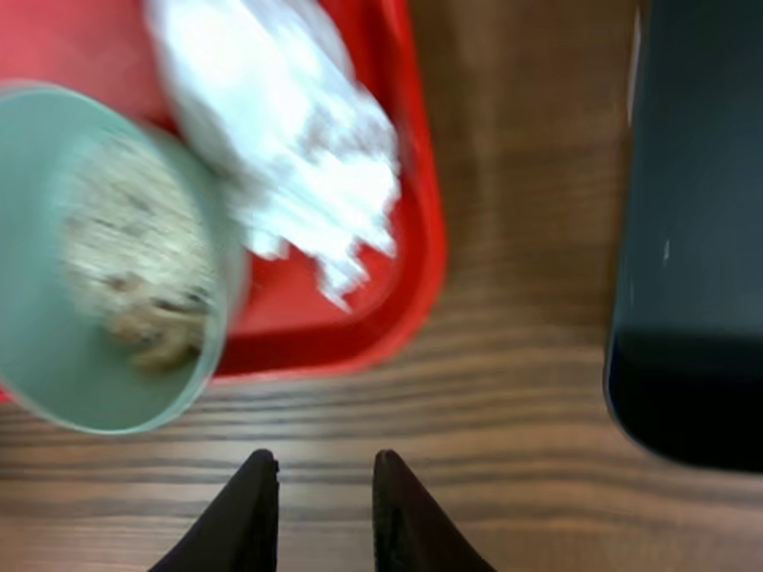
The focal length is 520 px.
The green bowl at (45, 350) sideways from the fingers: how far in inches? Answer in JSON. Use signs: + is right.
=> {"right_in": -4.4}
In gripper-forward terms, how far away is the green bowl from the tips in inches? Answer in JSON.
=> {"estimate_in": 4.0}
